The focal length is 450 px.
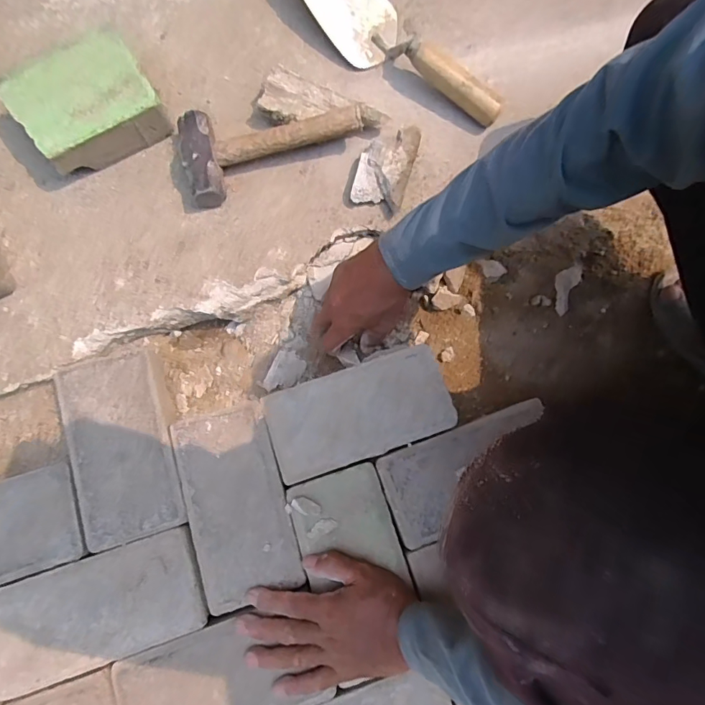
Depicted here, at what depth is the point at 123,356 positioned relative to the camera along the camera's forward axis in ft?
1.708

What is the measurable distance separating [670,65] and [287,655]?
0.565 meters

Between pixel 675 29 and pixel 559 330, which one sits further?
pixel 559 330

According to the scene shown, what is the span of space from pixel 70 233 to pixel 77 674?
18.72 inches

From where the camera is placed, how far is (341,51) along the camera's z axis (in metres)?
0.575

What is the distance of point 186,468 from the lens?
1.625 feet

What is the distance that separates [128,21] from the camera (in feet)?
1.833

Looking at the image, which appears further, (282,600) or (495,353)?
(495,353)

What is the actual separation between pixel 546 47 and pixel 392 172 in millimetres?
296

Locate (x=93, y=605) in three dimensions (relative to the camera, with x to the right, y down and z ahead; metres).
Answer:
(-0.265, 0.260, 0.454)

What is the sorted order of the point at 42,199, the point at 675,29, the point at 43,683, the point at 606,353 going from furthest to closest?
the point at 606,353, the point at 42,199, the point at 43,683, the point at 675,29

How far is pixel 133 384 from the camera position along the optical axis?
0.512m

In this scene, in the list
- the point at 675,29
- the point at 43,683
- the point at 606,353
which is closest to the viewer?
the point at 675,29

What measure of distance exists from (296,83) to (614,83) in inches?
14.74

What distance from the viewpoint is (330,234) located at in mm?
562

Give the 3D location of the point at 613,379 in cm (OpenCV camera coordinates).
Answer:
(35.3, 3.7, 60.0)

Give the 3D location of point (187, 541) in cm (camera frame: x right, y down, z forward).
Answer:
(-17.7, 20.4, 47.7)

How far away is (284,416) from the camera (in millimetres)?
504

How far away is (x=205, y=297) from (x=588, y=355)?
0.509 meters

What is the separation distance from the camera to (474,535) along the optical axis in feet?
0.571

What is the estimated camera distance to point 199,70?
22.25 inches

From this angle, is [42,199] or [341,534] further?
[42,199]

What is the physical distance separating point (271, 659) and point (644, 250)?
0.700 m
